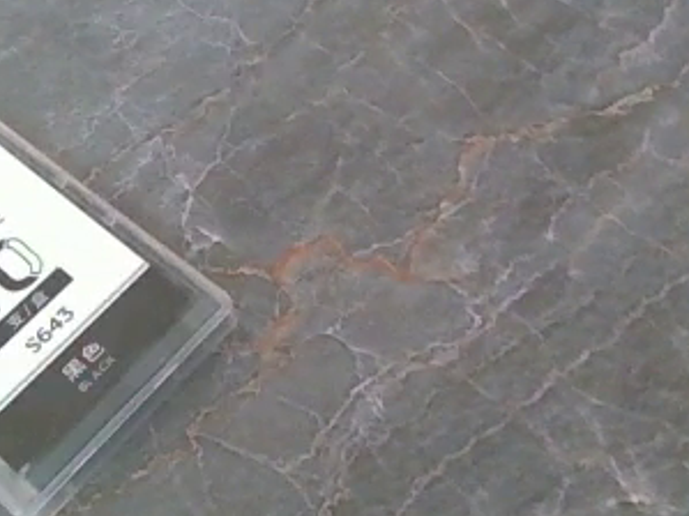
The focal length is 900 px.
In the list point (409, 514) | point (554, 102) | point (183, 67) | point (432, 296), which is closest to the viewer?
point (409, 514)

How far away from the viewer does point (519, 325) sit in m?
0.177

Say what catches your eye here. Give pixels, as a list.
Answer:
- clear-cased card [12,305]

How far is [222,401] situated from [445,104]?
0.085 m

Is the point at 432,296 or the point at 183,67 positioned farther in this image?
the point at 183,67

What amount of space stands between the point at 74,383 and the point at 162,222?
4.4 centimetres

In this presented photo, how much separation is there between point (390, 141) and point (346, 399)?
0.063 m

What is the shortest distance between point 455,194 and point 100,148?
0.283 ft

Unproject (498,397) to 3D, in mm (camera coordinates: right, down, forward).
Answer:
(29, 26, 170)

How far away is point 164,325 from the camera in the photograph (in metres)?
0.178

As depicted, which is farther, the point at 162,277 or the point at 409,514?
the point at 162,277

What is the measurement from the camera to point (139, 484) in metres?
0.173

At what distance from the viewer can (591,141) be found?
19.7 cm

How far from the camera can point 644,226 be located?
184 millimetres

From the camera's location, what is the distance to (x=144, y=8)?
241 millimetres

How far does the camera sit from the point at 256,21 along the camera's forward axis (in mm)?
231

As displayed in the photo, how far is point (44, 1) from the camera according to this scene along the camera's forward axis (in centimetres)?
24.8

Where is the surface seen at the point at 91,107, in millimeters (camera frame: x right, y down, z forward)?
(-63, -37, 225)
